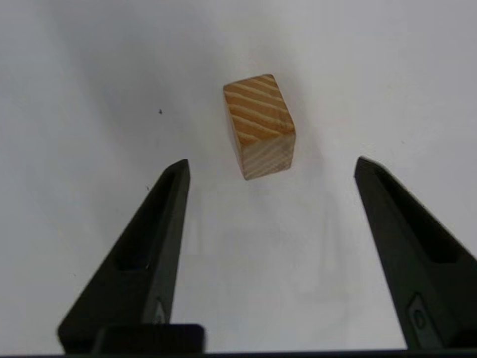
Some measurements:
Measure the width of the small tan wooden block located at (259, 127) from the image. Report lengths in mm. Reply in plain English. The true width of the small tan wooden block located at (259, 127) is 25 millimeters.
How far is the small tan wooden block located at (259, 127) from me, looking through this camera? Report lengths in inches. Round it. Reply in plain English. The depth of the small tan wooden block located at (259, 127) is 5 inches.
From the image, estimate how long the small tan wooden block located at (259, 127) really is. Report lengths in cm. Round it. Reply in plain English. The true length of the small tan wooden block located at (259, 127), not its pixel size, is 5 centimeters.
